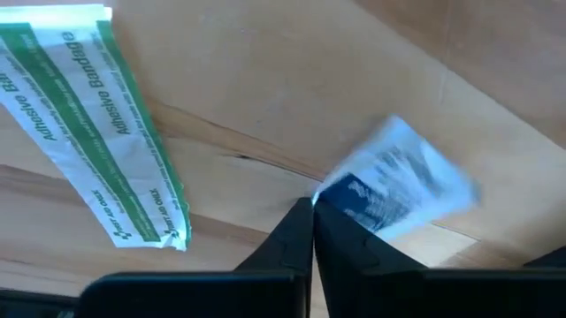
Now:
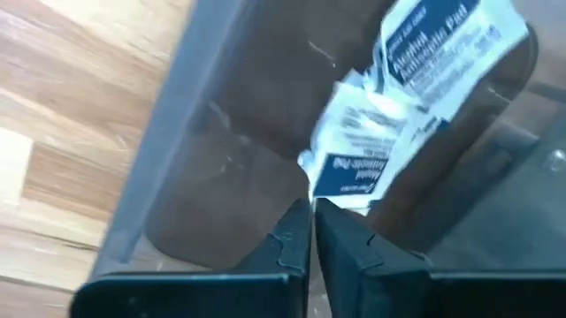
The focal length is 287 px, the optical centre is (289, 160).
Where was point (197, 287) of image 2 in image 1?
on the gripper
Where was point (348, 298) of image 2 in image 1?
on the gripper
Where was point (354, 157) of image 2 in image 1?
moved
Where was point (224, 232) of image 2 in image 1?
out of view
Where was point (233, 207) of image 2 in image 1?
out of view
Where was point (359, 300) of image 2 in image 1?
on the gripper
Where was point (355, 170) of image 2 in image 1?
moved
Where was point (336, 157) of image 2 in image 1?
moved
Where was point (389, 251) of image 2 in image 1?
on the gripper
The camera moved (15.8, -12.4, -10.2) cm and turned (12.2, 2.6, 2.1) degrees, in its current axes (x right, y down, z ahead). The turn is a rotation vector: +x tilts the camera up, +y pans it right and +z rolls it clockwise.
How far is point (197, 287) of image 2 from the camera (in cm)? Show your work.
Match in image 1: it moves with the camera, so can't triangulate
Depth by eye ≈ 3.5 cm
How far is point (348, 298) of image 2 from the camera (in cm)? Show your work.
Match in image 1: it moves with the camera, so can't triangulate
Depth by eye ≈ 6.6 cm
